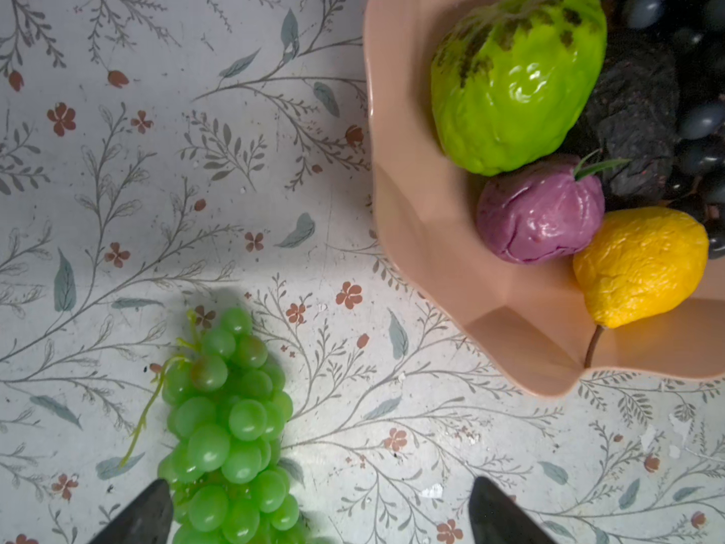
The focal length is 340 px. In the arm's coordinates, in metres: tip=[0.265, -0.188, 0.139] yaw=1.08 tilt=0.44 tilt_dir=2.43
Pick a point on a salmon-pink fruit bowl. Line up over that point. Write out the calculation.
Salmon-pink fruit bowl: pixel (518, 310)
Where the gripper would land: (298, 376)
Error right in the picture: about 0.127 m
Error up in the picture: about 0.041 m
Picture right, in the arm's axes = (cos(yaw), sin(yaw)) = (cos(1.08), sin(1.08)) = (0.471, 0.882)
Picture up, in the arm's axes = (-sin(yaw), cos(yaw)) = (-0.882, 0.471)
Move = error right * picture right + error up * picture up = 0.127 * (0.471, 0.882) + 0.041 * (-0.882, 0.471) = (0.024, 0.131) m
New position = tip + move = (0.265, -0.188) + (0.024, 0.131) = (0.289, -0.057) m
Length of the move = sqrt(0.024^2 + 0.131^2) = 0.133 m
Already lined up (within 0.02 m)? 0.133 >= 0.02, so no
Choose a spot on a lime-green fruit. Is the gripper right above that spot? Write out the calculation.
Lime-green fruit: pixel (518, 59)
Where the gripper would land: (298, 376)
Error right in the picture: about 0.091 m
Error up in the picture: about 0.142 m
Picture right, in the arm's axes = (cos(yaw), sin(yaw)) = (cos(1.08), sin(1.08)) = (0.471, 0.882)
Picture up, in the arm's axes = (-sin(yaw), cos(yaw)) = (-0.882, 0.471)
Move = error right * picture right + error up * picture up = 0.091 * (0.471, 0.882) + 0.142 * (-0.882, 0.471) = (-0.082, 0.147) m
New position = tip + move = (0.265, -0.188) + (-0.082, 0.147) = (0.183, -0.041) m
Length of the move = sqrt((-0.082)^2 + 0.147^2) = 0.168 m
Lined up (within 0.02 m)? 0.168 >= 0.02, so no
